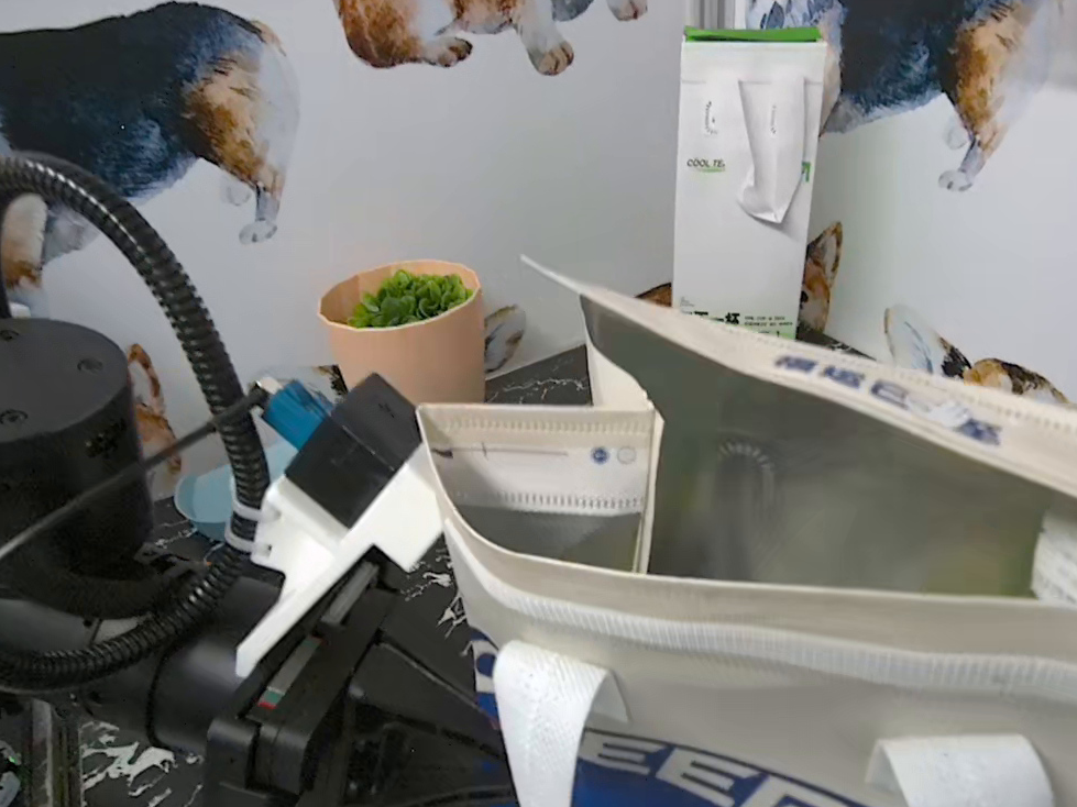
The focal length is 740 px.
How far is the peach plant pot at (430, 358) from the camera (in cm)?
57.3
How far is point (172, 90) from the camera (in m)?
0.57
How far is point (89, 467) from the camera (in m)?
0.20
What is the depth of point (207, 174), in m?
0.61
